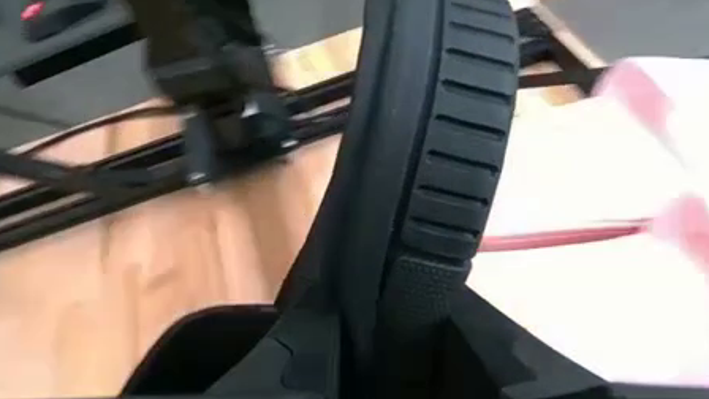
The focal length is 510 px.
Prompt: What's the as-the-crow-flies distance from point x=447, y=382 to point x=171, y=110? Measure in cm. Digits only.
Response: 66.2

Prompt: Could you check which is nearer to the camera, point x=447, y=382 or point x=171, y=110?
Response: point x=447, y=382

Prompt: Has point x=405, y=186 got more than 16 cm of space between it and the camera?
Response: nope

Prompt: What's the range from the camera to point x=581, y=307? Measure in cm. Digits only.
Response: 22.4

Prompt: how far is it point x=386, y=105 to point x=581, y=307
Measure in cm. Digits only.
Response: 18.2

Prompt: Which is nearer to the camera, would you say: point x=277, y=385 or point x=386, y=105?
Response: point x=277, y=385

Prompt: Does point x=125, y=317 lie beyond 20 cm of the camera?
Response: yep

